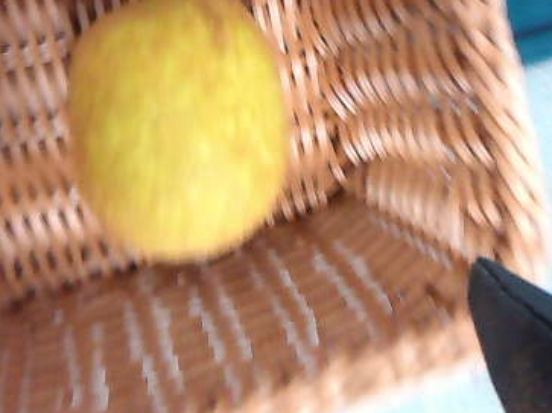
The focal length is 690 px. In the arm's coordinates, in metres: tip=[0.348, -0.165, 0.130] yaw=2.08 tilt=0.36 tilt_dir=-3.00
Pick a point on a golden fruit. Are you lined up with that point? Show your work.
Golden fruit: pixel (180, 123)
Spot straight below the gripper: (195, 232)
Error right in the picture ~ -0.004 m
Error up in the picture ~ 0.026 m
Picture right, in the arm's axes = (cos(yaw), sin(yaw)) = (cos(2.08), sin(2.08)) = (-0.487, 0.873)
Picture up, in the arm's axes = (-sin(yaw), cos(yaw)) = (-0.873, -0.487)
Move = error right * picture right + error up * picture up = -0.004 * (-0.487, 0.873) + 0.026 * (-0.873, -0.487) = (-0.021, -0.016) m
Target = tip + move = (0.348, -0.165) + (-0.021, -0.016) = (0.327, -0.181) m
Distance to move = sqrt((-0.021)**2 + (-0.016)**2) = 0.026 m
Lined up (within 0.02 m)? 0.026 >= 0.02, so no
